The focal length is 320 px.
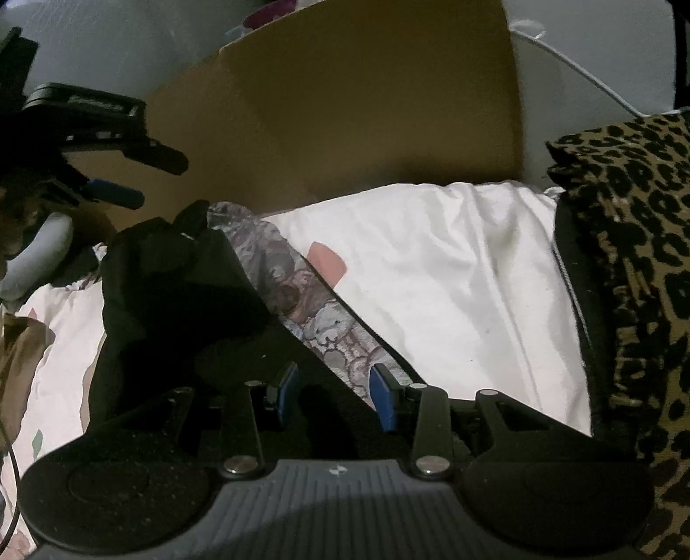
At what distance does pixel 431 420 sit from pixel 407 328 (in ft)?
0.48

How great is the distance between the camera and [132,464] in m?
0.05

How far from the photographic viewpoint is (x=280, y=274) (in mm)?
278

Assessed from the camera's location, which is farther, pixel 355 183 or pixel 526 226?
pixel 355 183

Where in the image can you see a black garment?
(189, 303)

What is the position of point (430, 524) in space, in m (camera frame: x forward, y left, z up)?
(0.039, -0.014, -0.038)

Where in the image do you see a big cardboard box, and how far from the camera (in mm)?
(343,105), 257 mm

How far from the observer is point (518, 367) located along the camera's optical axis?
0.532 feet

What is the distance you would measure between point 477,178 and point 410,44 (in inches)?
5.74

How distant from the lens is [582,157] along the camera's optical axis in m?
0.15

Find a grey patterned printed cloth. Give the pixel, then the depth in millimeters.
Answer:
[308,303], 253 millimeters

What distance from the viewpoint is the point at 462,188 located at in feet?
0.86

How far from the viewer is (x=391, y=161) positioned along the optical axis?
0.30 metres

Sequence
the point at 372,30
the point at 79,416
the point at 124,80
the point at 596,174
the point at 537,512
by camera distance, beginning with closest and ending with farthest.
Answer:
the point at 537,512
the point at 596,174
the point at 372,30
the point at 79,416
the point at 124,80

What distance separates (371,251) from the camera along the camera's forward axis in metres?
0.27

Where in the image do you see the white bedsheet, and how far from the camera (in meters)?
(431, 281), 0.228 meters

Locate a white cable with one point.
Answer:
(585, 74)

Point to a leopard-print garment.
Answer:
[629, 259]

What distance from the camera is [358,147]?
296mm

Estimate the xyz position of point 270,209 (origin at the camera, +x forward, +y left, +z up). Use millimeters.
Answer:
(399, 94, 90)

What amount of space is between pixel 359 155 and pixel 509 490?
1.001ft

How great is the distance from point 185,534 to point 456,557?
4.0 centimetres
